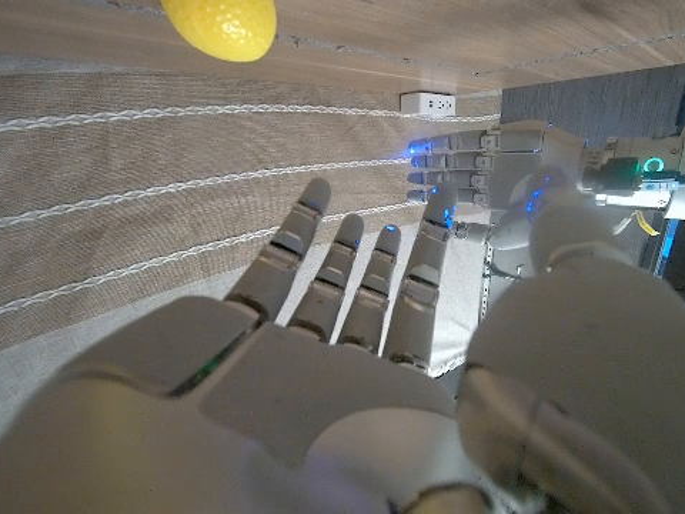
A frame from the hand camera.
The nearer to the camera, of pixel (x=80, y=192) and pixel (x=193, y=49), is pixel (x=193, y=49).
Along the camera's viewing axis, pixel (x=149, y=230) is 57.1 centimeters out.
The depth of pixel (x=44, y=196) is 50.7 centimeters.
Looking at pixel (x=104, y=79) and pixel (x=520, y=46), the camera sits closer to pixel (x=520, y=46).
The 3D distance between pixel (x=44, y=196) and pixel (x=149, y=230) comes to 12.3 centimeters.
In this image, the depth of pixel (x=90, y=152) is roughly 51.8 centimeters.
